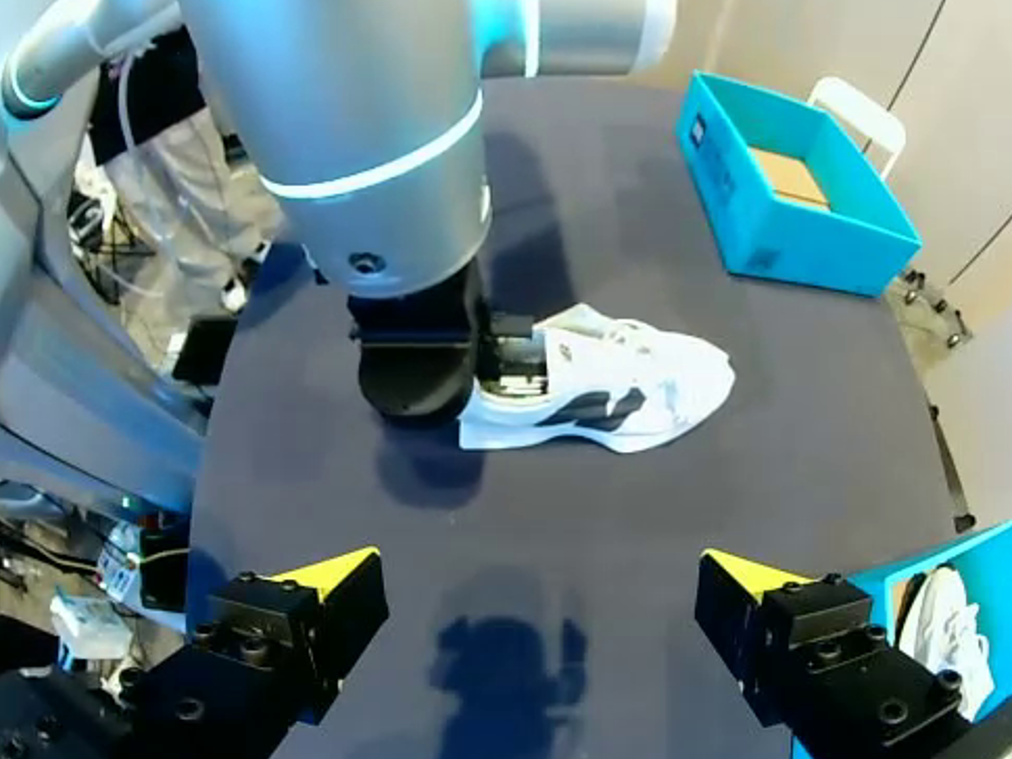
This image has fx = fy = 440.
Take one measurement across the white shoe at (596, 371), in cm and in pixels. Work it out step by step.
Actual span: about 11.8 cm
Edge pixels: (596, 440), (597, 313)
Span in pixels = sqrt((597 - 596)^2 + (440 - 313)^2) = 127 px
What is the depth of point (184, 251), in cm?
106.5
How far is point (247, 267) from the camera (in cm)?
136.7
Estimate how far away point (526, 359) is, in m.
0.364
